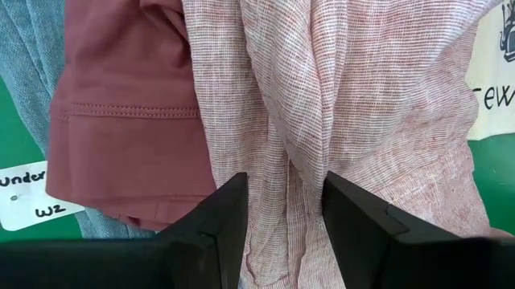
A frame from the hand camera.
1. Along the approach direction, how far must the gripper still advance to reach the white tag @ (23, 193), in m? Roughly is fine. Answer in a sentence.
The forward distance from the fingertips along the approach axis to the white tag @ (23, 193) is 0.03 meters.
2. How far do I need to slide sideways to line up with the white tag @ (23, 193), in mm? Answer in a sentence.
The sideways correction needed to align the end effector with the white tag @ (23, 193) is 142 millimeters to the left.
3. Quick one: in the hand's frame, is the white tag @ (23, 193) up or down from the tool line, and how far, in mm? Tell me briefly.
Go 21 millimeters down.
